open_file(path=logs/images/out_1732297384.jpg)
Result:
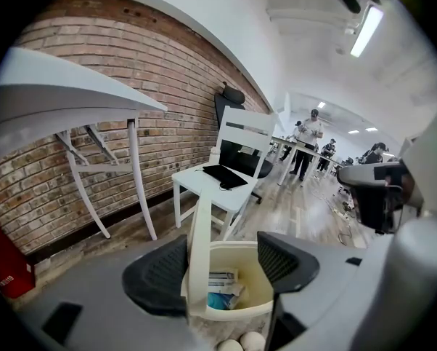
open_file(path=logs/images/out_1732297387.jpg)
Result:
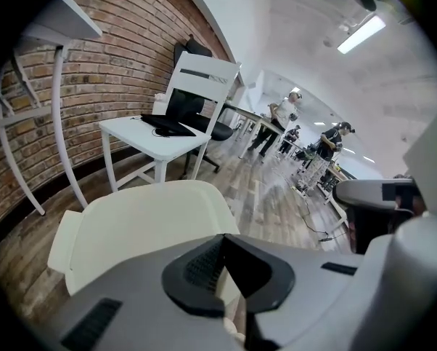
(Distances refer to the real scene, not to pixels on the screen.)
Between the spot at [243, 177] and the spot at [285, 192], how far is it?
The distance is about 75.0cm.
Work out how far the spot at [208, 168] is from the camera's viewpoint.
Estimated at 115.1cm.
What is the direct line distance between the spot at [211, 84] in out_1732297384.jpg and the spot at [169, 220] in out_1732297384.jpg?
Roughly 123.5cm.
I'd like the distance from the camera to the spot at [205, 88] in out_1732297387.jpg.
About 49.6cm.
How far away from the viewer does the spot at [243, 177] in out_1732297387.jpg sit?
About 130.6cm.
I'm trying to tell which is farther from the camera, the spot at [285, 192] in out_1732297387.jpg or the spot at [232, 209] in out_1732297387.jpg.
The spot at [285, 192] in out_1732297387.jpg, it's more distant.
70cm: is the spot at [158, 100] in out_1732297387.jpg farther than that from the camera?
No.
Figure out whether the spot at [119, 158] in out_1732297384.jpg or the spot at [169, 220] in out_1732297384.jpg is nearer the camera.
Pretty sure it's the spot at [119, 158] in out_1732297384.jpg.
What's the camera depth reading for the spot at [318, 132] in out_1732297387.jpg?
421.6cm, roughly.
